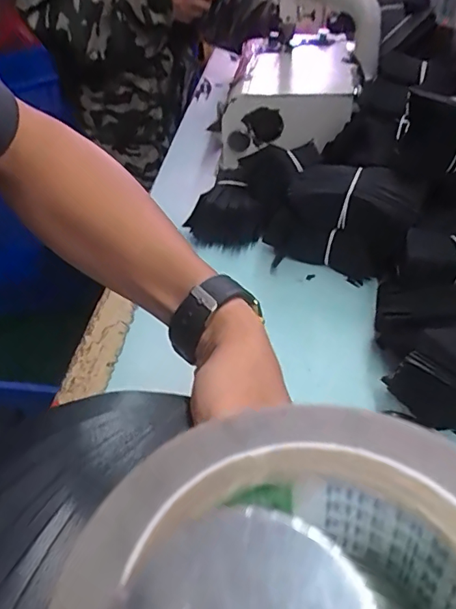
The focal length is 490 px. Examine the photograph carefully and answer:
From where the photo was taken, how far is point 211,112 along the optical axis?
131.8 cm

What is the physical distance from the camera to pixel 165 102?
3.618 feet

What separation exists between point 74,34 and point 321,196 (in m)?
0.630

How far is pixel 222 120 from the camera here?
896 mm

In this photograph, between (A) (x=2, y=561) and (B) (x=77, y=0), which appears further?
(B) (x=77, y=0)

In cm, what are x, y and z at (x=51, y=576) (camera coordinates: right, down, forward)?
(-8.3, 12.7, 22.3)

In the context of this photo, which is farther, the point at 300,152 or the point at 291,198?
the point at 300,152

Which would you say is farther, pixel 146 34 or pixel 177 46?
pixel 177 46

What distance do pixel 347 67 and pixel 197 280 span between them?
795 millimetres

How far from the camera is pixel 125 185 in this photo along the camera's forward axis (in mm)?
330

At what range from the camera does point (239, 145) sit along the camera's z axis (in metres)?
0.888

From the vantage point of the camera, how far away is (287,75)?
932 mm

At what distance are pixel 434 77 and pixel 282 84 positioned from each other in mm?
263

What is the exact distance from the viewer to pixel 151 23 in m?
0.949

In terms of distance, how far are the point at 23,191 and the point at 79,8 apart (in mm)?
751

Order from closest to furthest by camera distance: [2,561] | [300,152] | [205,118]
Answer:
[2,561]
[300,152]
[205,118]

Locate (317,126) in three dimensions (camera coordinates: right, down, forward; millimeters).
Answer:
(144, -287, 810)

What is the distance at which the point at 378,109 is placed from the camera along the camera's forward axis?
82.4 cm

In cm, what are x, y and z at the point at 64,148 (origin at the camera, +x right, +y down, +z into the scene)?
(-11.2, -10.6, 33.2)

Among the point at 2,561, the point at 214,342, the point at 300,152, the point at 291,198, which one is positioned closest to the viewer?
the point at 2,561

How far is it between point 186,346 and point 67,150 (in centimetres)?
15.8

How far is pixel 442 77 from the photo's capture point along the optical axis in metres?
0.869

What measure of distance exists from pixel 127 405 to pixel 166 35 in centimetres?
96.1
